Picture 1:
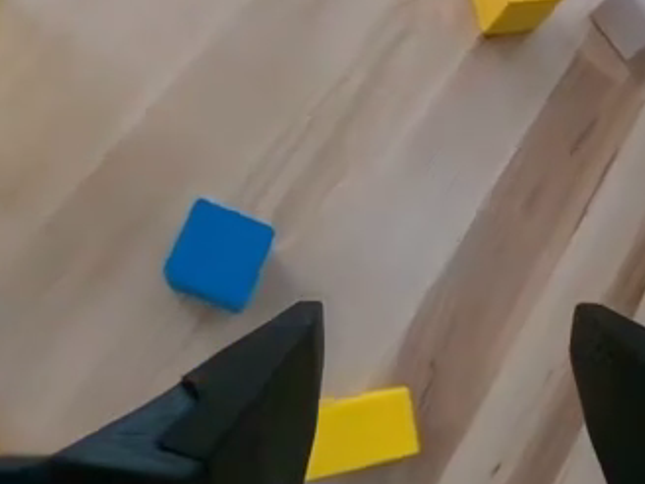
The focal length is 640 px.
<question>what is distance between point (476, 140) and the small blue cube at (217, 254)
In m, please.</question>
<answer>~0.130 m</answer>
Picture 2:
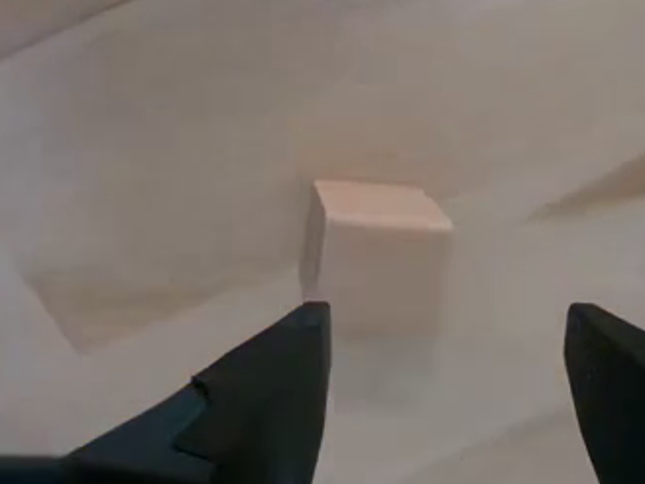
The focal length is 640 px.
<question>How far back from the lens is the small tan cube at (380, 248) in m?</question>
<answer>~0.142 m</answer>
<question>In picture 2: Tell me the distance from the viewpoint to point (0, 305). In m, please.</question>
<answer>~0.169 m</answer>
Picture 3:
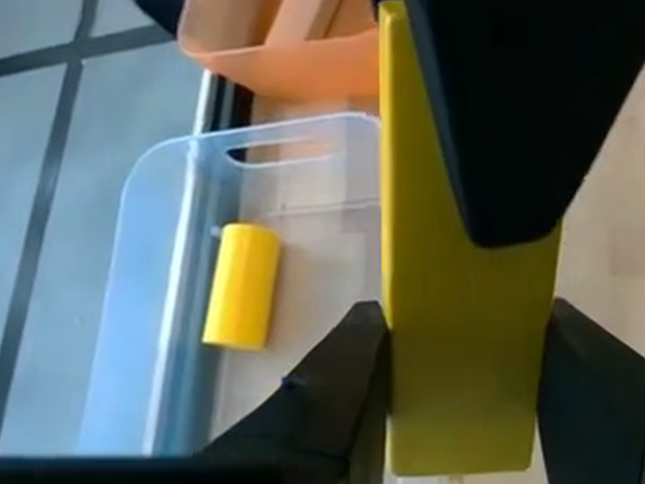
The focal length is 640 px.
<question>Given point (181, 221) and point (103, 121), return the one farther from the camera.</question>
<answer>point (103, 121)</answer>
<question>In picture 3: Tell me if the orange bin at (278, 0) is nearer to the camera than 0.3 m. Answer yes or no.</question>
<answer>no</answer>
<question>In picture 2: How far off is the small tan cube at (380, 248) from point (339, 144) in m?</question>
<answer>~0.036 m</answer>
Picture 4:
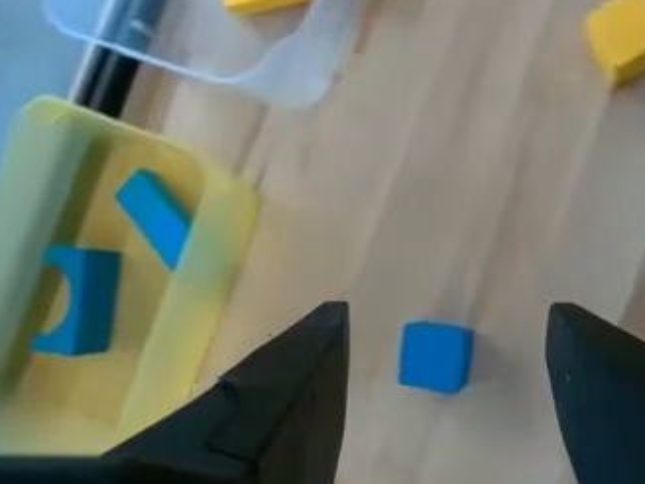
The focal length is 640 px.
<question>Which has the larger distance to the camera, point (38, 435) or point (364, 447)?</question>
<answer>point (38, 435)</answer>
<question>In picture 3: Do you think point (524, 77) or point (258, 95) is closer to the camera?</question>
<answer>point (524, 77)</answer>
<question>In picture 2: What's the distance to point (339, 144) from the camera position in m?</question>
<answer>~0.164 m</answer>
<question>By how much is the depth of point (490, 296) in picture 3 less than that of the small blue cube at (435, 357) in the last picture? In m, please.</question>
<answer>0.212 m</answer>
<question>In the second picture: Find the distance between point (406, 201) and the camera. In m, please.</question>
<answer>~0.158 m</answer>
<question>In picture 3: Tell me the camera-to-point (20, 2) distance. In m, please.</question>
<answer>~2.251 m</answer>
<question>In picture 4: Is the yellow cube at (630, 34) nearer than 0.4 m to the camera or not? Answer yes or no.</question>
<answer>yes</answer>
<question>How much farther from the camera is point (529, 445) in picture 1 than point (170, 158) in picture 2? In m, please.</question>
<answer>0.098 m</answer>
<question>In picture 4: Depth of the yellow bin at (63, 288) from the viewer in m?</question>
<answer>~0.416 m</answer>
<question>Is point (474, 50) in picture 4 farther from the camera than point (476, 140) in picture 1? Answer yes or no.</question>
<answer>yes</answer>
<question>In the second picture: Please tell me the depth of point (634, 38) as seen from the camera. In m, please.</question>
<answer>~0.163 m</answer>
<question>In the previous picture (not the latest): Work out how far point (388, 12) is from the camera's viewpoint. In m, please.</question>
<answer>~0.073 m</answer>
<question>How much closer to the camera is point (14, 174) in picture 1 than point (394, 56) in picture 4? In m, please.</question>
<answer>0.101 m</answer>
